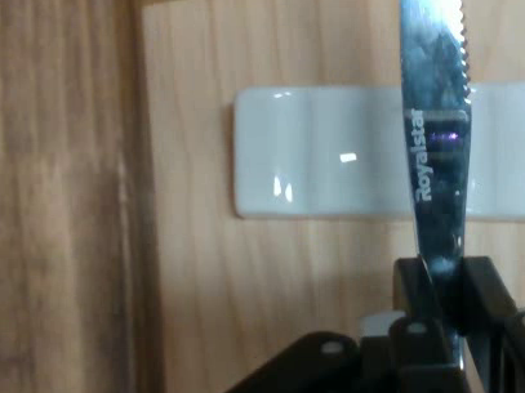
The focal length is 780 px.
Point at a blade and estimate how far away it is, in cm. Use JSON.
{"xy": [435, 56], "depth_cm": 18.1}
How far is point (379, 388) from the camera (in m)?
0.142
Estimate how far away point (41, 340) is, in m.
0.168
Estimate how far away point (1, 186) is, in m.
0.175
